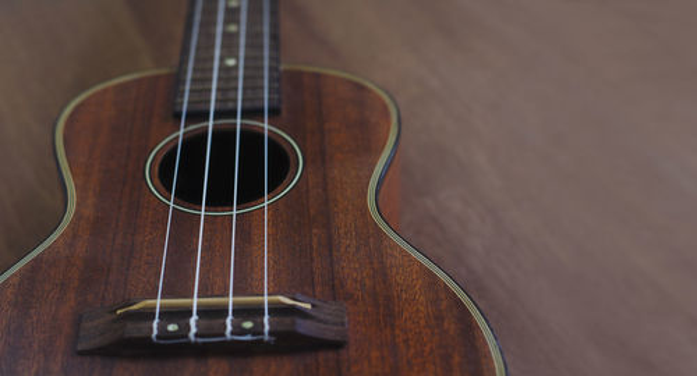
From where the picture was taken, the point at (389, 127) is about 44.5 cm away.
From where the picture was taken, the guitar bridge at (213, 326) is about 34.7 cm away.
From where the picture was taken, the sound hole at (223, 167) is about 45.2 cm away.
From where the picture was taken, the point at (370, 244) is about 38.3 cm away.
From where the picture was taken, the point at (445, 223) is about 47.9 cm away.
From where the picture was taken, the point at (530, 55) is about 56.2 cm away.
